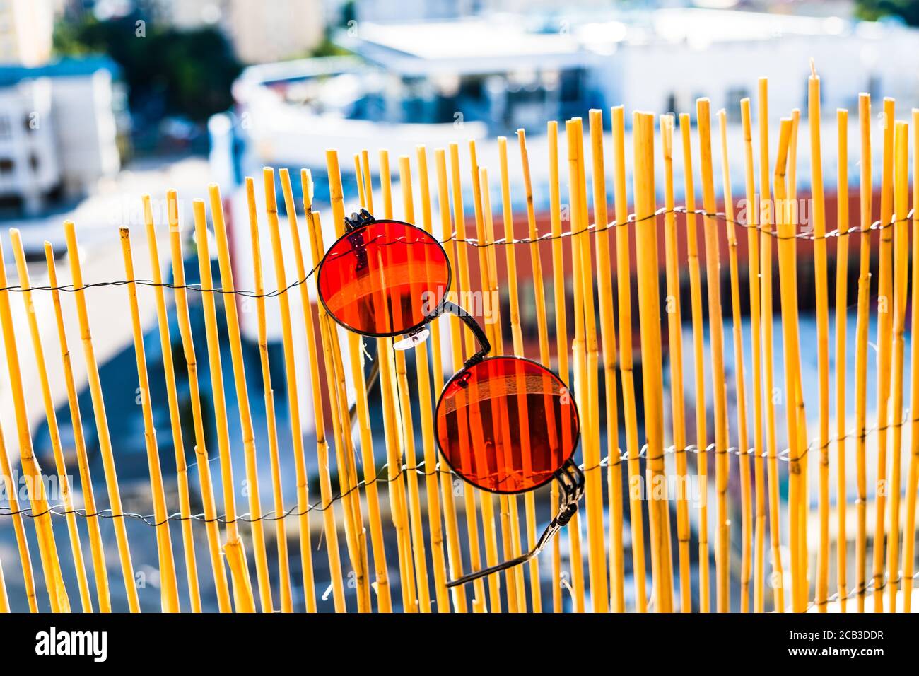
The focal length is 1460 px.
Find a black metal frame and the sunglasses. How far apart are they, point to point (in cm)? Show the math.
Black metal frame: pixel (567, 468), depth ≈ 50.5 cm
Sunglasses: pixel (484, 394), depth ≈ 50.1 cm
Offset across the image ≈ 3.9 cm
Depth offset = 50.5 - 50.1 = 0.4 cm
Straight-line distance = √(offset across the image² + depth offset²) = √(3.9² + 0.4²) = 3.9 cm
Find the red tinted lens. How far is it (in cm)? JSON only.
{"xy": [507, 425], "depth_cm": 50.5}
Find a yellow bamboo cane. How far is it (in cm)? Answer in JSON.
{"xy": [821, 331], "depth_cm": 54.9}
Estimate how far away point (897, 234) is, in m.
0.549
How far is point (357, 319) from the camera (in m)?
0.491
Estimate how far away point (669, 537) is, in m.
0.545
